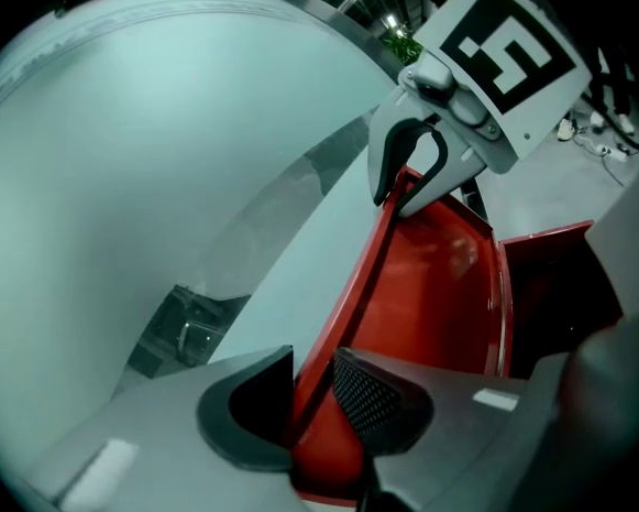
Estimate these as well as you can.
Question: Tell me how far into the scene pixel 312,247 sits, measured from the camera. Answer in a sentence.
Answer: The distance between the lens and pixel 312,247 is 13.4 centimetres.

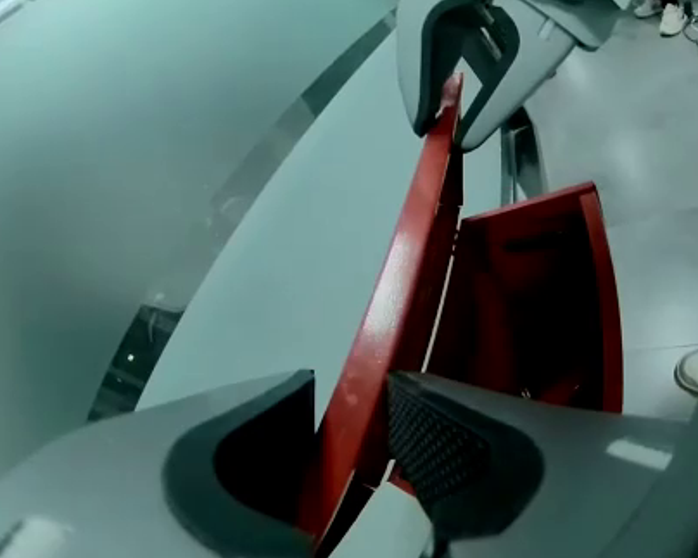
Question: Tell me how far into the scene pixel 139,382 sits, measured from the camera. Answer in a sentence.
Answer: The distance between the lens and pixel 139,382 is 20.7 centimetres.

